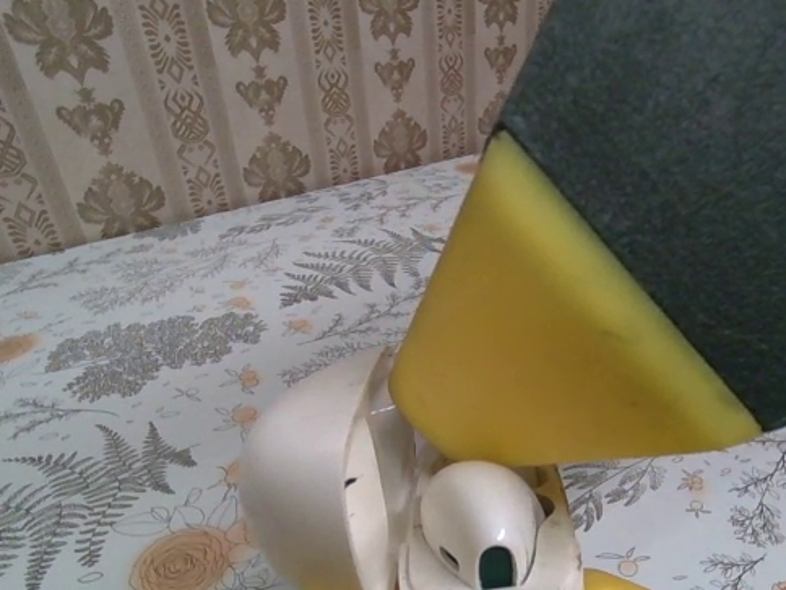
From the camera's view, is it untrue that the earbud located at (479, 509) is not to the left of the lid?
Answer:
no
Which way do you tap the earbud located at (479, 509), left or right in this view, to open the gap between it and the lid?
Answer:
right
